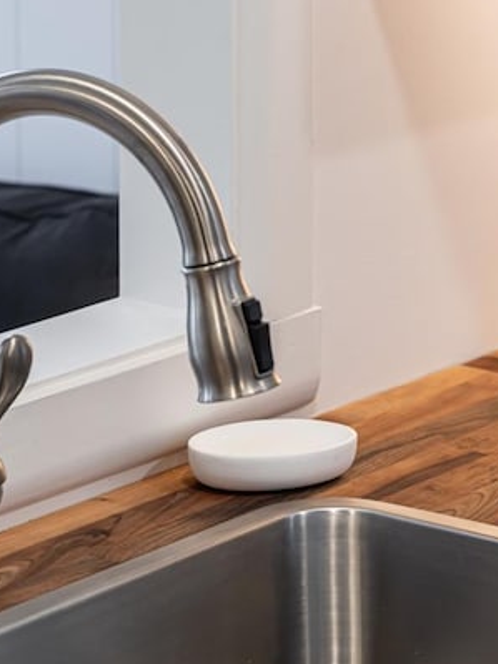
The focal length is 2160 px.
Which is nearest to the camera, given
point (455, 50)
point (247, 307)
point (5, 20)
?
point (247, 307)

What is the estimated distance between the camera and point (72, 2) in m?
2.59

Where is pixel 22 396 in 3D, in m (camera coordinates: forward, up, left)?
(1.53, -0.05, 0.16)

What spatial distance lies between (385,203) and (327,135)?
0.10 meters

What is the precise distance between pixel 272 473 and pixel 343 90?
0.35 meters

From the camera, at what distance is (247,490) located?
63.3 inches

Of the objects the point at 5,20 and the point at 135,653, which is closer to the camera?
the point at 135,653

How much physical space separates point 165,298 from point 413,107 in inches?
11.2

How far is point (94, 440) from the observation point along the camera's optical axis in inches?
62.8

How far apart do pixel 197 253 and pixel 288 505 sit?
1.40ft

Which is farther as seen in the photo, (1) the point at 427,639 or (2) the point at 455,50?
(2) the point at 455,50

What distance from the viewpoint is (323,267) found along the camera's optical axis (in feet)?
5.88

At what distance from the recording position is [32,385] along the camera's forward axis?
1556 mm

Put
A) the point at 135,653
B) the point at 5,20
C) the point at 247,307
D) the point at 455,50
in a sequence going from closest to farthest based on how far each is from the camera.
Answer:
the point at 247,307
the point at 135,653
the point at 455,50
the point at 5,20

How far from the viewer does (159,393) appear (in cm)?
165

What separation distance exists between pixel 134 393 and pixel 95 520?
0.36 feet

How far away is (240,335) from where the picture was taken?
118 centimetres

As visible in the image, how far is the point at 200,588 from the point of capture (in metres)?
1.49

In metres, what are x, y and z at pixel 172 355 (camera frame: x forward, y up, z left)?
(1.66, -0.02, 0.06)

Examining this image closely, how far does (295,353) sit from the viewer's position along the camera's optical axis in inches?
69.3

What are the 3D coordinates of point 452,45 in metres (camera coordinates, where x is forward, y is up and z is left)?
(1.87, 0.24, -0.17)

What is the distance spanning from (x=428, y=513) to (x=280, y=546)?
0.36 feet

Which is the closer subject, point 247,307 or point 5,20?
point 247,307
